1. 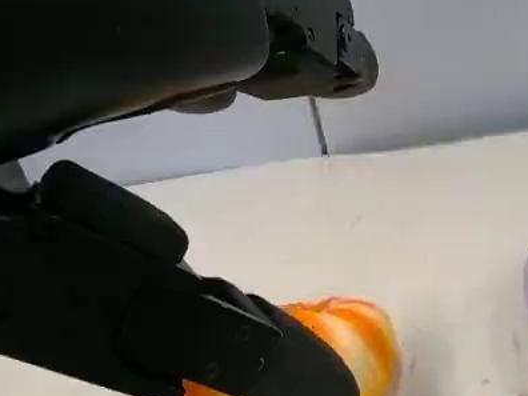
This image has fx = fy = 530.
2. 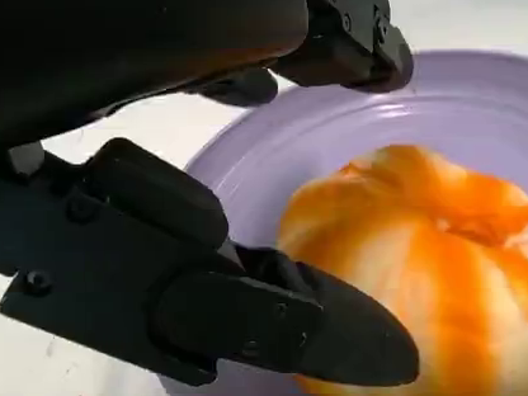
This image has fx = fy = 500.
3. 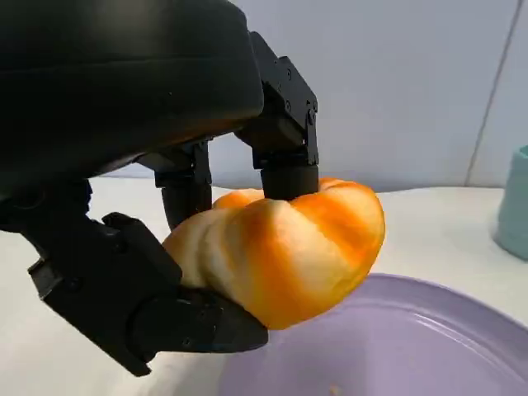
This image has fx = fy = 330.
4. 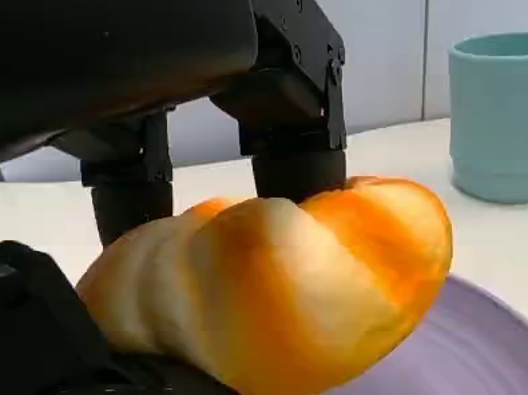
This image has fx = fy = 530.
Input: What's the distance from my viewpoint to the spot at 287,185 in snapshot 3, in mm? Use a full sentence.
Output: Looking through the camera, the spot at 287,185 in snapshot 3 is about 142 mm away.
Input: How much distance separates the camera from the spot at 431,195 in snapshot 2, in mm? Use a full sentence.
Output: From the lens, the spot at 431,195 in snapshot 2 is about 167 mm away.
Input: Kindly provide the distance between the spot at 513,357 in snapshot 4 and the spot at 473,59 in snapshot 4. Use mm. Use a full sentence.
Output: The distance separating the spot at 513,357 in snapshot 4 and the spot at 473,59 in snapshot 4 is roughly 184 mm.
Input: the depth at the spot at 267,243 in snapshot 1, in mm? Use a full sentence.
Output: The camera sees the spot at 267,243 in snapshot 1 at a depth of 408 mm.
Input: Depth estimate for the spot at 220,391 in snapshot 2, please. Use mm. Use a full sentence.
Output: The spot at 220,391 in snapshot 2 has a depth from the camera of 168 mm.
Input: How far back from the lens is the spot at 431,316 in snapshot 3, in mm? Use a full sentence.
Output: Along the camera's viewing axis, the spot at 431,316 in snapshot 3 is 238 mm out.
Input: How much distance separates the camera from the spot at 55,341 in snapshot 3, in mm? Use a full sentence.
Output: The range from the camera to the spot at 55,341 in snapshot 3 is 238 mm.
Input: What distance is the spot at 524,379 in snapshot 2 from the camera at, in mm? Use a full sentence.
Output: Looking through the camera, the spot at 524,379 in snapshot 2 is about 121 mm away.
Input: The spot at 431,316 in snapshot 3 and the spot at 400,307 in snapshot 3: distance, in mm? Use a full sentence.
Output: The distance from the spot at 431,316 in snapshot 3 to the spot at 400,307 in snapshot 3 is 22 mm.
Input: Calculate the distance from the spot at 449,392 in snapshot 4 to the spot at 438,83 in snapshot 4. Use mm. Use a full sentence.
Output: The distance of the spot at 449,392 in snapshot 4 from the spot at 438,83 in snapshot 4 is about 344 mm.
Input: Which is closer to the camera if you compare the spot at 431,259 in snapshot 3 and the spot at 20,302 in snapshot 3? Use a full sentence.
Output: Looking at the spot at 431,259 in snapshot 3 and the spot at 20,302 in snapshot 3, what sits nearer the lens is the spot at 20,302 in snapshot 3.
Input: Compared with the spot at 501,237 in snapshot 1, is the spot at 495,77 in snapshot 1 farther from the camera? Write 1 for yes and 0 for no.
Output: 1
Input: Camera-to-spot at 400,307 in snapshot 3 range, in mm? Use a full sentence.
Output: The distance between the lens and the spot at 400,307 in snapshot 3 is 247 mm.
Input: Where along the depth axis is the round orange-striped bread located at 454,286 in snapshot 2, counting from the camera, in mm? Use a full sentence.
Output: The photo places the round orange-striped bread located at 454,286 in snapshot 2 at a depth of 129 mm.
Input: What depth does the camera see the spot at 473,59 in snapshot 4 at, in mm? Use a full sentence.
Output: Relative to the camera, the spot at 473,59 in snapshot 4 sits at a depth of 315 mm.
